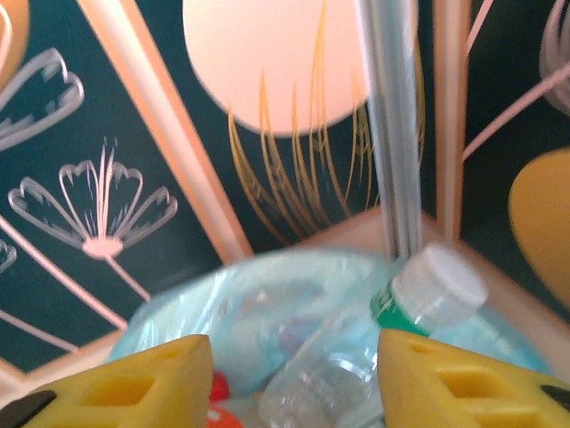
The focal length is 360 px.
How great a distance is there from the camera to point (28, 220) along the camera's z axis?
1.254 feet

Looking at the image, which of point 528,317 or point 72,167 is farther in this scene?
point 528,317

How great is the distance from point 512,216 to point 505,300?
122mm

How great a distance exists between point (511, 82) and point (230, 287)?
28.3cm

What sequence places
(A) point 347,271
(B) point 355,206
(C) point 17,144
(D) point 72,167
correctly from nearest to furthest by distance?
(A) point 347,271, (C) point 17,144, (D) point 72,167, (B) point 355,206

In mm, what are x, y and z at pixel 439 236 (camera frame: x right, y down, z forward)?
(221, 32, 516)

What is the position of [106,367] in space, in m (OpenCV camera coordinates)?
(-0.036, 0.031, 0.072)

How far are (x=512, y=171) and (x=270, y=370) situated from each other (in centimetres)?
28.5

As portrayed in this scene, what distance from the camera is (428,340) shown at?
3.19 inches

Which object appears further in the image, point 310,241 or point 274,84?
point 310,241

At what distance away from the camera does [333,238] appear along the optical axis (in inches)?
22.12

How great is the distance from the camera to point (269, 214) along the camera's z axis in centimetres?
49.2

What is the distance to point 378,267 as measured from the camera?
0.234 meters

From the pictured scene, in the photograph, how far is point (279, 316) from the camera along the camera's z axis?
286 millimetres

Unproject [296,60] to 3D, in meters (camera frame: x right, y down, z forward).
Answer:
(0.012, -0.166, 0.394)

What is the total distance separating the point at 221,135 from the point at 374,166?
224mm

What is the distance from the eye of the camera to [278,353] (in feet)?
0.950

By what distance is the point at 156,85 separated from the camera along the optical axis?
1.173 feet

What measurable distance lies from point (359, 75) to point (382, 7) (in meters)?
0.077

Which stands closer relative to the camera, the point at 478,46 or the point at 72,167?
the point at 478,46

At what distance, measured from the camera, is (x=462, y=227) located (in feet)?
1.495

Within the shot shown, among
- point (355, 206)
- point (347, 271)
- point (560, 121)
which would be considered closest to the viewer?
point (347, 271)

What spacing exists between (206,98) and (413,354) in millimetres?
359
